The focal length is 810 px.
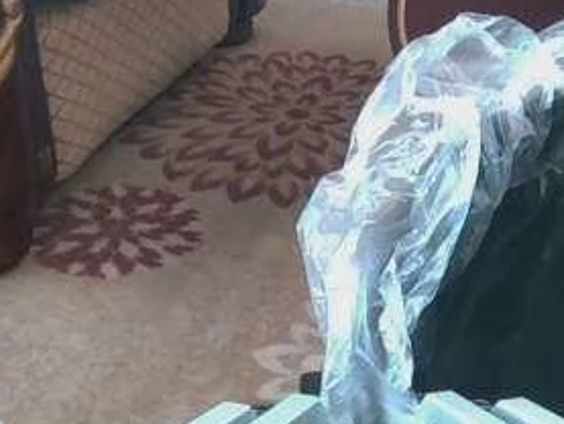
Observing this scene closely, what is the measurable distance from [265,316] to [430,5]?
380 mm

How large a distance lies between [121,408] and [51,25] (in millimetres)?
465

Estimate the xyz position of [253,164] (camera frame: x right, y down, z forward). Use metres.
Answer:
(-0.042, -0.071, 1.201)

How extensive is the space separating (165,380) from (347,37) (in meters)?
1.039

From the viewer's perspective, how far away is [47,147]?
991 millimetres

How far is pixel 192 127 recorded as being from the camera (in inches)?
51.05

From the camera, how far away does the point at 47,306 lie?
0.907m

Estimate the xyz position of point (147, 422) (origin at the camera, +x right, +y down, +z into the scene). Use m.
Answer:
(-0.126, 0.198, 0.763)

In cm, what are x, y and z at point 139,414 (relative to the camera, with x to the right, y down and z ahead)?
(-13.5, 19.3, 77.3)

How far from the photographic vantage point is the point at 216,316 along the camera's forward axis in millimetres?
897

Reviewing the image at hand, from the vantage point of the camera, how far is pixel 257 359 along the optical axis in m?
0.839

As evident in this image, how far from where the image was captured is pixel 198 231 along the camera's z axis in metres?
1.042

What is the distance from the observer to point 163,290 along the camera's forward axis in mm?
936

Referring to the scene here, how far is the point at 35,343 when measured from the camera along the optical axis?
857 millimetres

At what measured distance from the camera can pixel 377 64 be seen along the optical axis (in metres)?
1.543
